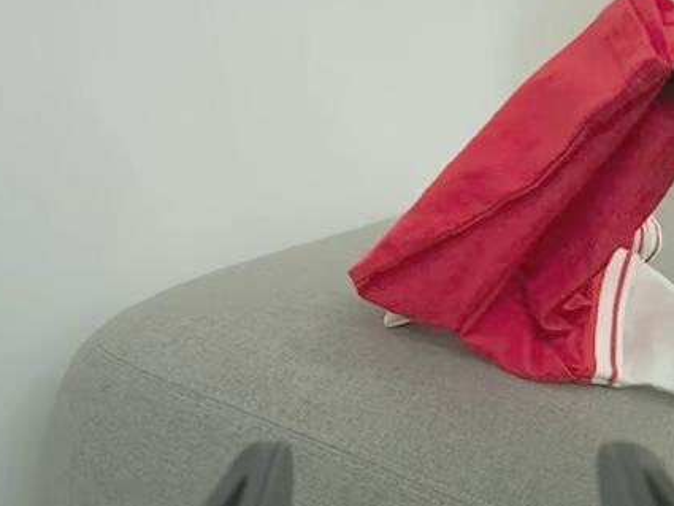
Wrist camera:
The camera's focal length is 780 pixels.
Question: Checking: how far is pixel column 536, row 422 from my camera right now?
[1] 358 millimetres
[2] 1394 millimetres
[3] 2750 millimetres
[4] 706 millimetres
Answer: [1]

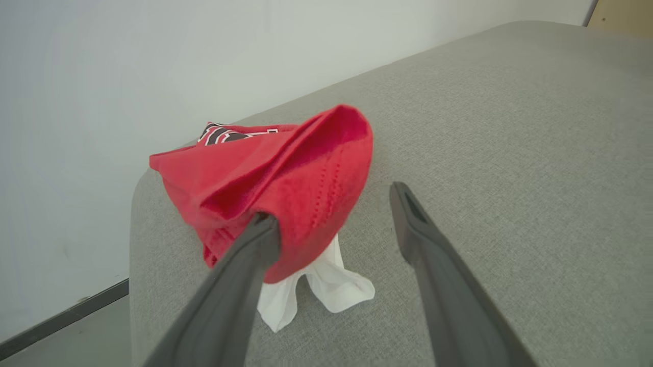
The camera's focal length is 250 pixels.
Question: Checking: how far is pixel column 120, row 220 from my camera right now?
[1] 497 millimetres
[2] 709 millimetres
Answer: [1]

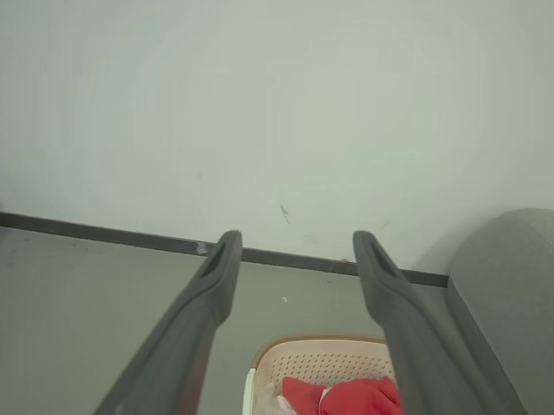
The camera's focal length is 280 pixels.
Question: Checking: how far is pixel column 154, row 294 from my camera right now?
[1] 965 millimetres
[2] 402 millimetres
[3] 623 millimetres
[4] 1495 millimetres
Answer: [3]

